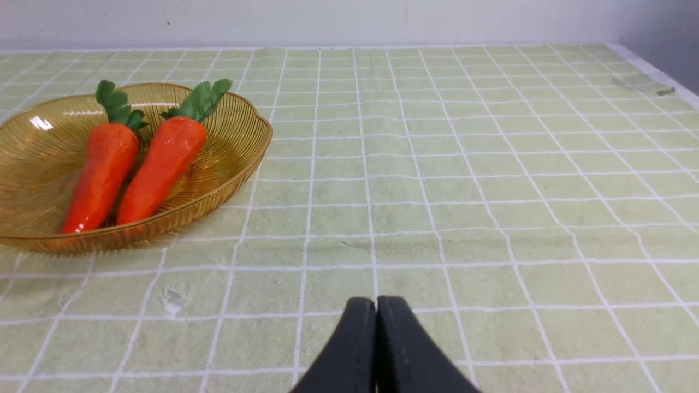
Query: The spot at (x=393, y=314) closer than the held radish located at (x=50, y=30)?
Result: not in the image
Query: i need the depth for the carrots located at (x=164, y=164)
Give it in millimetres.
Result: 400
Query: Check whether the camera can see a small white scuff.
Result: yes
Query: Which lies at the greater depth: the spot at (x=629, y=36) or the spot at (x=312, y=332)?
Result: spot at (x=629, y=36)
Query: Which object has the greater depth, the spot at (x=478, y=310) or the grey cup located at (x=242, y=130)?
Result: not in view
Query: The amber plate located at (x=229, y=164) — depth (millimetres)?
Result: 437
